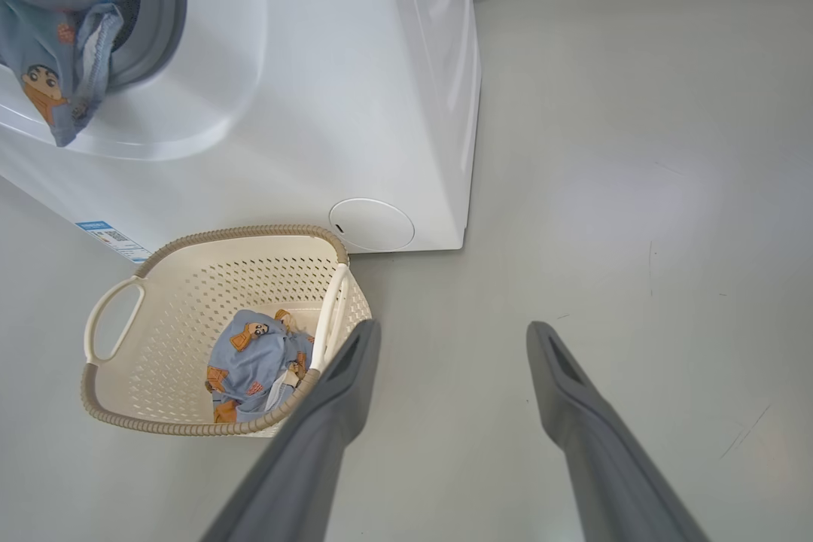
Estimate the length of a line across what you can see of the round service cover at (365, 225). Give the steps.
True size ≈ 10.4 cm
Edge pixels: (332, 225), (413, 225)
Apparent size = 413 - 332 = 81 px
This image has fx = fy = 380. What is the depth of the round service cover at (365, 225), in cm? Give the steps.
Distance = focal length · true size / apparent size = 380 · 10.4 / 81 = 48.8 cm
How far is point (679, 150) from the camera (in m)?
0.520
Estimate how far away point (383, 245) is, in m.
0.497
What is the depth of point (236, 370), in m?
0.417
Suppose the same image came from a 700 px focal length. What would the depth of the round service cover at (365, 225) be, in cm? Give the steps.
Distance = focal length · true size / apparent size = 700 · 10.4 / 81 = 89.9 cm
